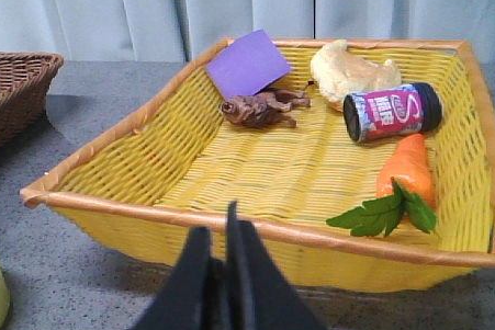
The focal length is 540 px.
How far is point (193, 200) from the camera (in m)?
0.455
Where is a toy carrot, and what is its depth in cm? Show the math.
Pixel: (407, 163)
Endpoints: (381, 169), (429, 169)
Span in the image = 429 - 381 = 48 px
Actual span: about 3.4 cm
Distance from the camera = focal length * actual span / span in the image = 540 * 3.4 / 48 = 38.2 cm
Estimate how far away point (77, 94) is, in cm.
74.2
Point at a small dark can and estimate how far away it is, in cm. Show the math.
Pixel: (405, 109)
Endpoints: (345, 119), (441, 103)
Span in the image = sqrt((441 - 345)^2 + (119 - 103)^2) = 97 px
Actual span: about 8.8 cm
Distance from the camera = focal length * actual span / span in the image = 540 * 8.8 / 97 = 49.0 cm
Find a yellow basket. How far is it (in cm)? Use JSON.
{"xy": [161, 174], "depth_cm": 47.3}
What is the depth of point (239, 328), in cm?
8.3
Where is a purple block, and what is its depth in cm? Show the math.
Pixel: (251, 61)
Endpoints: (216, 86), (276, 47)
Span in the image = sqrt((276 - 216)^2 + (86 - 47)^2) = 72 px
Actual span: about 8.0 cm
Distance from the camera = focal length * actual span / span in the image = 540 * 8.0 / 72 = 60.0 cm
